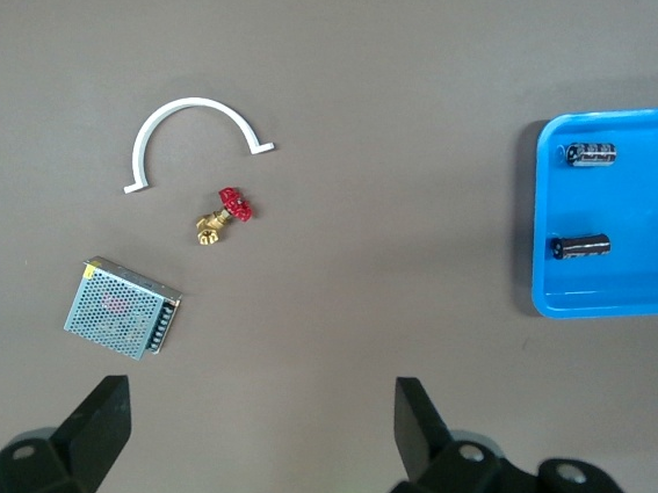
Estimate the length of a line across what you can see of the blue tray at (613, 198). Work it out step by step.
Real size ≈ 26.1 cm
Opposite edges: (595, 113), (595, 316)
Size in the image = 316 - 113 = 203 px
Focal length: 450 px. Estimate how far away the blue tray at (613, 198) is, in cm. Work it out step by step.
Distance = focal length · real size / size in the image = 450 · 26.1 / 203 = 57.9 cm
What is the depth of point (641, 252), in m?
0.602
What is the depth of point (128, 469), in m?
0.670
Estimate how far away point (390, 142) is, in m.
0.585
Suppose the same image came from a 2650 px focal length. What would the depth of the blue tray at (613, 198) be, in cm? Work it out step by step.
Distance = focal length · real size / size in the image = 2650 · 26.1 / 203 = 340.7 cm
